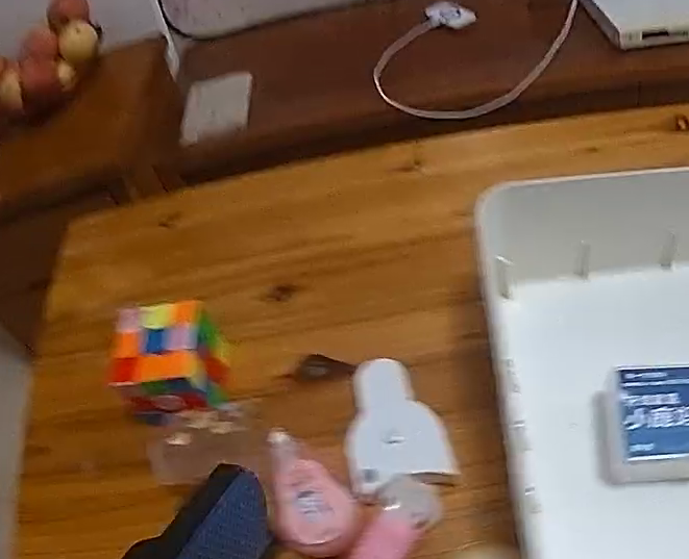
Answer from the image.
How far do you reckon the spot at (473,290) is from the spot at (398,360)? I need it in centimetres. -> 6.9 centimetres.
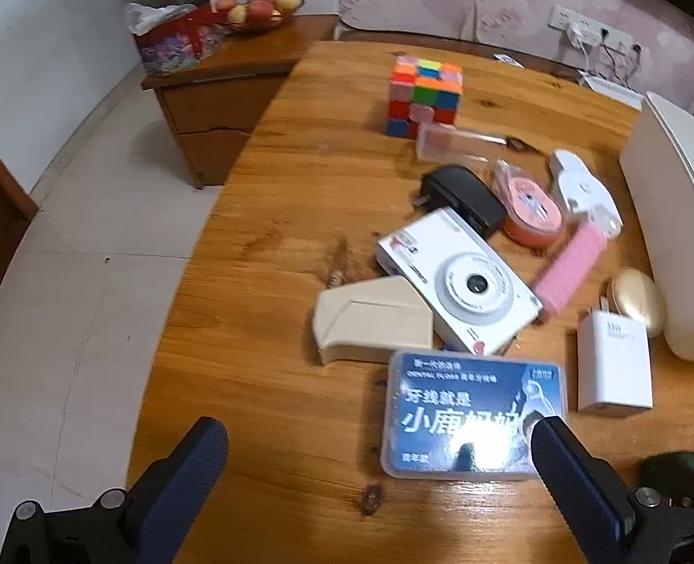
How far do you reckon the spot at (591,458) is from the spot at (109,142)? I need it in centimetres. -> 202.3 centimetres.
